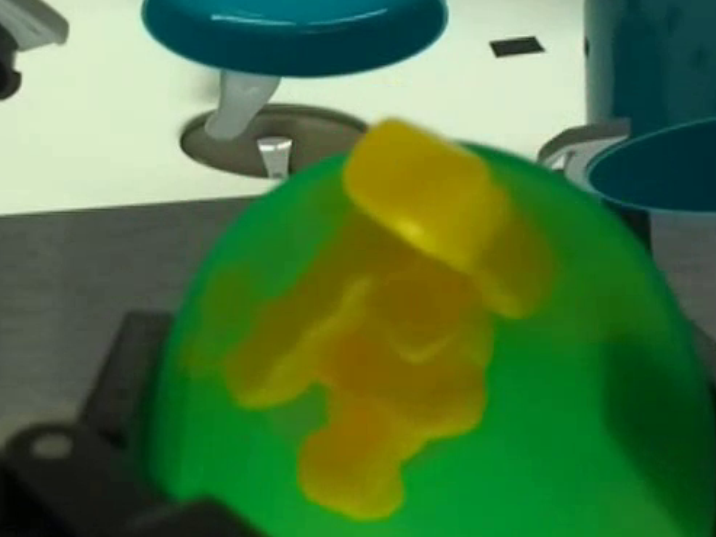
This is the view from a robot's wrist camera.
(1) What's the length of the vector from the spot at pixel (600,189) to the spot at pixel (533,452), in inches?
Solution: 10 in
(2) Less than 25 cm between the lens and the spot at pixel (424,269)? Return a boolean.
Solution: true
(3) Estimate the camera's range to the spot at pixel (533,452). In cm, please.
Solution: 16 cm
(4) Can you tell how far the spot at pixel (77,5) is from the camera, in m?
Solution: 0.40 m
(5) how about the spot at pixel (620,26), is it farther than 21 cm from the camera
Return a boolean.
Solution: true
